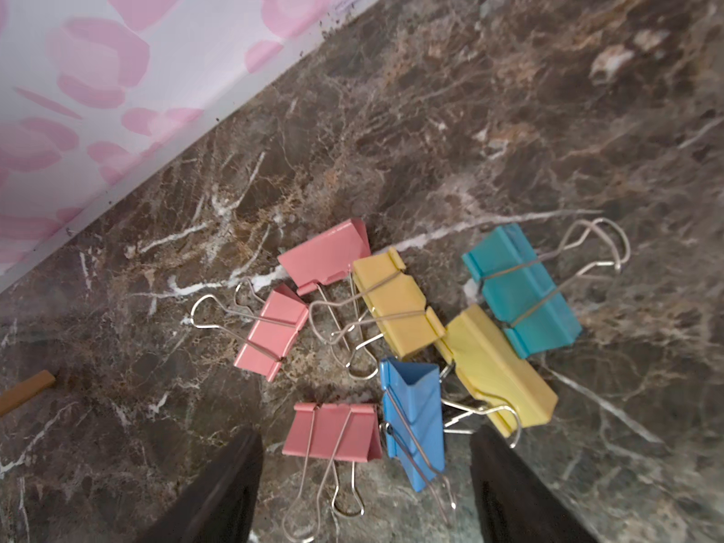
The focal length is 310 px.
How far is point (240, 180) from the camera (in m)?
0.219
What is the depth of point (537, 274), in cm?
12.7
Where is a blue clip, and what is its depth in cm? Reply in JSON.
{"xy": [413, 423], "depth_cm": 13.3}
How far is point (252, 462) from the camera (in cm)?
8.8
